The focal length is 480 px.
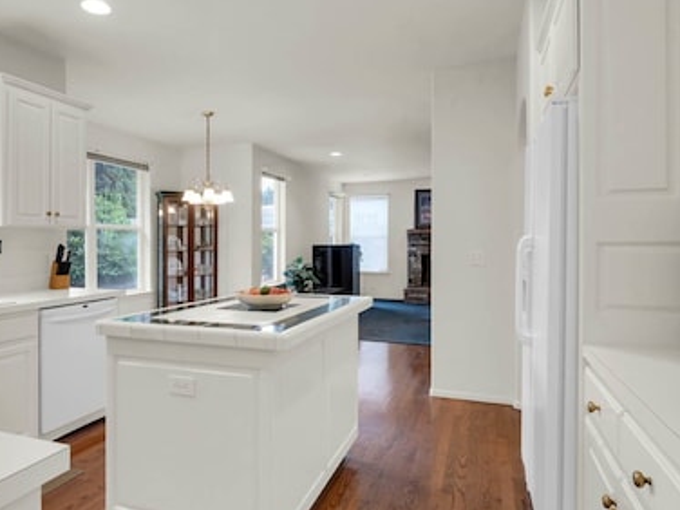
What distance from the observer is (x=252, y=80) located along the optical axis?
3976mm

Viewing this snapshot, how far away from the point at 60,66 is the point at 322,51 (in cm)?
199

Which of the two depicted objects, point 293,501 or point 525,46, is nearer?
point 293,501

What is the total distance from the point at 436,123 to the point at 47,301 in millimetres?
3056

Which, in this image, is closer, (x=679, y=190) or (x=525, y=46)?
(x=679, y=190)

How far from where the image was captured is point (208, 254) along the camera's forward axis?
644 cm

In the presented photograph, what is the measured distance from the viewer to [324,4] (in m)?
2.69

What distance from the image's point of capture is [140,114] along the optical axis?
4879 mm

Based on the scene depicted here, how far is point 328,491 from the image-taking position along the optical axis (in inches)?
99.9

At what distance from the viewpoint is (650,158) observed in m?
1.53

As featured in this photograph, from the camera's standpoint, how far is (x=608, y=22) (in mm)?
1507

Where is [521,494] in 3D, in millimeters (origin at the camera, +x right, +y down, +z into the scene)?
(881, 1165, 2551)

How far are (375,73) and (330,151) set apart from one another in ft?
10.7

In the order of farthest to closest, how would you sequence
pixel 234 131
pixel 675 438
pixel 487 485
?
pixel 234 131 → pixel 487 485 → pixel 675 438

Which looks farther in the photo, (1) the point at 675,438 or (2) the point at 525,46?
(2) the point at 525,46

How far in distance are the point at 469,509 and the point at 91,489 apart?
1866mm

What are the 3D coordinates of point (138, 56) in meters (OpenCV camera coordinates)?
(-1.50, -1.48, 3.38)

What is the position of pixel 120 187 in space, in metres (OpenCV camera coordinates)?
(-2.66, -0.83, 5.59)

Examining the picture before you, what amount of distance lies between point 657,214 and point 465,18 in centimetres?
194

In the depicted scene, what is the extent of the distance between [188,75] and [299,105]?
129 centimetres

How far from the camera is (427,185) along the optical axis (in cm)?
963

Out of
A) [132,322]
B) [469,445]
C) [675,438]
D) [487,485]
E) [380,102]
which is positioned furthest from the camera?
[380,102]

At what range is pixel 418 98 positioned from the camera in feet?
15.1
